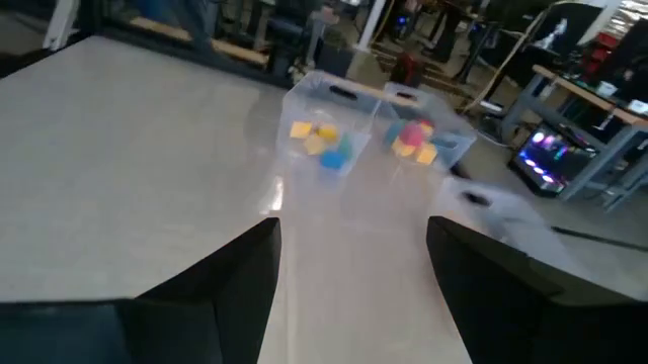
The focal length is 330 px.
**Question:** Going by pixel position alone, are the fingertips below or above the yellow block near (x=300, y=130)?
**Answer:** The fingertips appear below the yellow block near (x=300, y=130) in the shot.

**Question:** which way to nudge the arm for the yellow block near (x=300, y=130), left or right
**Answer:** Hmm, left.

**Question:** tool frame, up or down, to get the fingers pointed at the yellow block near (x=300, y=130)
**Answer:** You'd move down.

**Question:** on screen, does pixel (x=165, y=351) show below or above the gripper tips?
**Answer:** In the shot, pixel (x=165, y=351) is below the gripper tips.

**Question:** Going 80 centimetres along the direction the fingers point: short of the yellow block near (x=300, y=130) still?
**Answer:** No.

